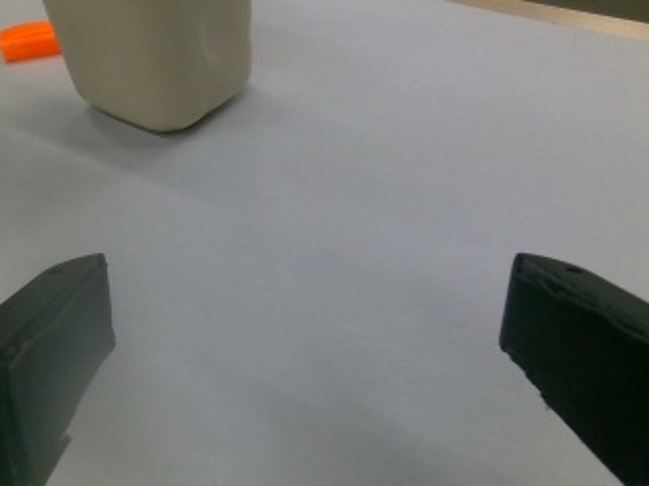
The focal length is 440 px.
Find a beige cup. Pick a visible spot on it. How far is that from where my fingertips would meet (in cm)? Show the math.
Where the fingertips would meet: at (301, 268), depth ≈ 11.2 cm
Beige cup: at (155, 53), depth ≈ 19.5 cm
Forward = object depth - fingertip depth = 19.5 - 11.2 = 8.3 cm
Right of the fingertips ≈ -5.8 cm
Down from the fingertips ≈ -9.0 cm
Total distance = sqrt(forward^2 + right^2 + down^2) = sqrt(8.3^2 + (-5.8)^2 + (-9.0)^2) = 13.5 cm
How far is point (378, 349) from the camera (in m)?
0.149
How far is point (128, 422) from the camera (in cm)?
13.2
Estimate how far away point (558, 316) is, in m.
0.077
